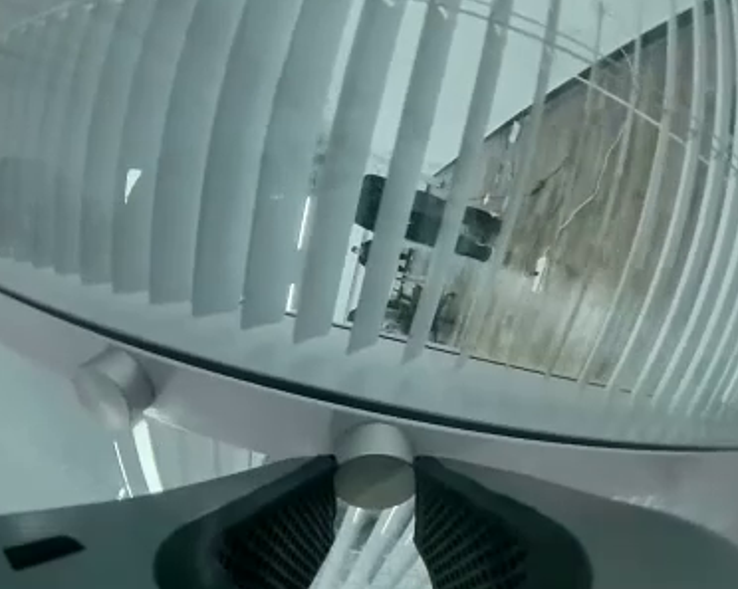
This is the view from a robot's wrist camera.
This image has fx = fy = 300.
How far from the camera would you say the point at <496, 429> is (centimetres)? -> It's 9.8 cm away.
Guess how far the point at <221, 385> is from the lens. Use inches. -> The camera is 3.7 in from the point at <221, 385>.
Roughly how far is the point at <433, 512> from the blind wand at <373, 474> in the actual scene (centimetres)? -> Best guess: 2.2 cm.
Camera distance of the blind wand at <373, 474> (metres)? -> I'd estimate 0.085 m.
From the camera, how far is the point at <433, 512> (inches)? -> 2.8 in or so.
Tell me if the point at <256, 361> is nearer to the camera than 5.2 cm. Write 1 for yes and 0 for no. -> 0
